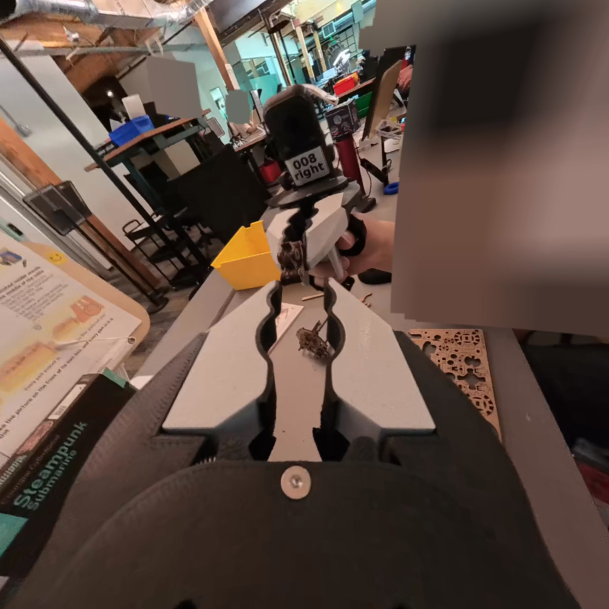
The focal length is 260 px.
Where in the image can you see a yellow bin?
[245, 263]

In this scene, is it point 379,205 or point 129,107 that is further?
point 129,107

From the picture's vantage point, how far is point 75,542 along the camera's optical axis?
4.6 centimetres

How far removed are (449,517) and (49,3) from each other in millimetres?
5105

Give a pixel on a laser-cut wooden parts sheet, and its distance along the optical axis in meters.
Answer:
(461,362), 0.343 meters

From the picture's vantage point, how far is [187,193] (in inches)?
42.54

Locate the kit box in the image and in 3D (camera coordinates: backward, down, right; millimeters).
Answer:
(42, 461), at (-280, 172, -286)

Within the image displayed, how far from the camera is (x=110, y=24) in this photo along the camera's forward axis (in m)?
3.50

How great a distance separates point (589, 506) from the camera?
0.717 feet

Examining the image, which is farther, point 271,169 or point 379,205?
point 271,169

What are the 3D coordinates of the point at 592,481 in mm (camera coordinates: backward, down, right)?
(-333, 230, 375)

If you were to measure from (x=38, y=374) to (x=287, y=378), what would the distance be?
35.5 centimetres

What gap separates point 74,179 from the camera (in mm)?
4118

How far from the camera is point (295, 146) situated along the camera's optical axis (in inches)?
9.74

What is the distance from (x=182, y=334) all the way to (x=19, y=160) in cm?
281.4

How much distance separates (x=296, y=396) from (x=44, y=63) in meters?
6.70

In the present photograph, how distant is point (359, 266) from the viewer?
311 mm

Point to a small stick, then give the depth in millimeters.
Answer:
(311,297), 573 millimeters

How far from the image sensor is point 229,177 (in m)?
1.25

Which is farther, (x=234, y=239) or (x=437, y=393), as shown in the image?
(x=234, y=239)

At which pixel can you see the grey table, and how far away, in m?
[296,412], 0.384 m

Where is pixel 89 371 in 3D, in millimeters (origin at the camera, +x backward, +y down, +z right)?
(-397, 104, -334)
